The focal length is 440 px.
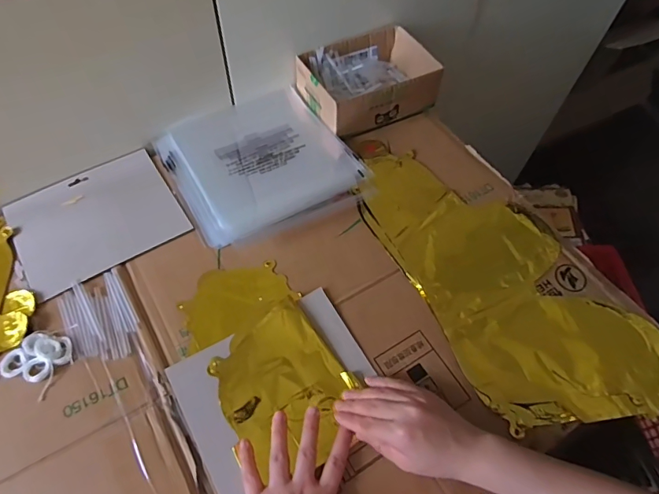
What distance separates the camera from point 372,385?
46.3 cm

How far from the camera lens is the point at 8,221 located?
566mm

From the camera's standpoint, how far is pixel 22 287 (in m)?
0.52

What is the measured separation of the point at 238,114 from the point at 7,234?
0.35 m

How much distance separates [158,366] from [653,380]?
55.5 cm

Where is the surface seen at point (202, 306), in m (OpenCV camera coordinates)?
(-0.147, 0.069, 0.512)

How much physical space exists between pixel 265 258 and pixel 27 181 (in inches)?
13.38

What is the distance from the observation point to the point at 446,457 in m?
0.41

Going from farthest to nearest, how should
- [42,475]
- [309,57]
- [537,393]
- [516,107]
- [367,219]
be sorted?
[516,107] > [309,57] > [367,219] > [537,393] > [42,475]

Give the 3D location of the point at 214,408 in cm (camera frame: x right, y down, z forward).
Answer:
(-11.8, 16.6, 45.3)

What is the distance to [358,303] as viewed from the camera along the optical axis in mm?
529

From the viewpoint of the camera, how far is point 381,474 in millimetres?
440

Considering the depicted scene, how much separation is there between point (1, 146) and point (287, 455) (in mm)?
520

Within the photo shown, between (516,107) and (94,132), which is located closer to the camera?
(94,132)

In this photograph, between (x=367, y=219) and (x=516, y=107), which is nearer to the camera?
(x=367, y=219)

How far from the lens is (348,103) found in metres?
0.62

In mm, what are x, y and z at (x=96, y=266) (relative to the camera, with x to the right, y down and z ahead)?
(-281, 23, 532)

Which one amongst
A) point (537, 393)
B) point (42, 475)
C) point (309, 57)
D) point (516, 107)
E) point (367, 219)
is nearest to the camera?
point (42, 475)

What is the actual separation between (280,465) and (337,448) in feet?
0.19

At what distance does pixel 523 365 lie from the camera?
19.81 inches

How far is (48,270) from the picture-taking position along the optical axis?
52.8 cm

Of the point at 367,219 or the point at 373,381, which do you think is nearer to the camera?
the point at 373,381

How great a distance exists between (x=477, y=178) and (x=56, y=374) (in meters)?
0.58
